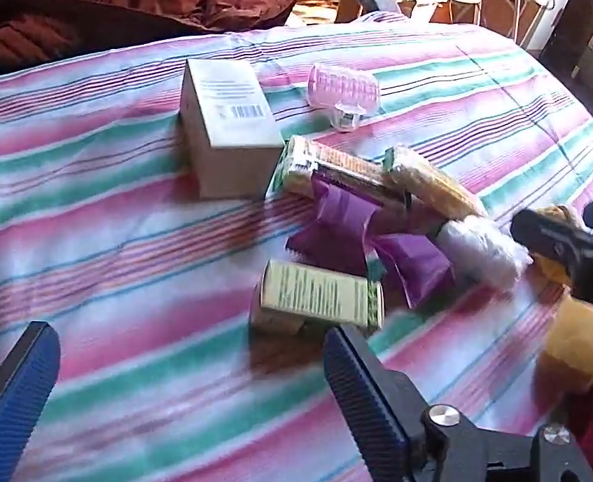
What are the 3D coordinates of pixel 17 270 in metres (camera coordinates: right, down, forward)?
(-0.163, 0.020, 0.217)

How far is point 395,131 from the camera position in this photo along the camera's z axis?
39.6cm

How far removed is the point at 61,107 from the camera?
0.302 meters

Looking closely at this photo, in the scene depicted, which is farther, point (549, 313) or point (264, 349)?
point (549, 313)

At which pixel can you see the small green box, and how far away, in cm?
(316, 302), 23.6 cm

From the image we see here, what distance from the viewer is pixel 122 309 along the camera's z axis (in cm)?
22.8

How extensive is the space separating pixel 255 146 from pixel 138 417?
0.174 m

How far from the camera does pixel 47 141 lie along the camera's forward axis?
0.915 feet

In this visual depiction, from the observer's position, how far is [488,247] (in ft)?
0.964

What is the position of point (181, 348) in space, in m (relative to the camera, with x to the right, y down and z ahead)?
(-0.062, 0.061, 0.228)

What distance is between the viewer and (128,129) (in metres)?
0.305

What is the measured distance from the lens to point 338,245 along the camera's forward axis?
27.6 cm

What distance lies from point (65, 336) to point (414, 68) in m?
0.468

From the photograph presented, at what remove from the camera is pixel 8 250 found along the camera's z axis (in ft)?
0.724

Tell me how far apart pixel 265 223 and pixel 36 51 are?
33.5 cm

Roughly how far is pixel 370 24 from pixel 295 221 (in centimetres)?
36.7

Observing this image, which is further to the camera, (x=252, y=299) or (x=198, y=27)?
(x=198, y=27)

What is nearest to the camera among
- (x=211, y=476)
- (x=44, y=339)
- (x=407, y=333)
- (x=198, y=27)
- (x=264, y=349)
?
(x=44, y=339)
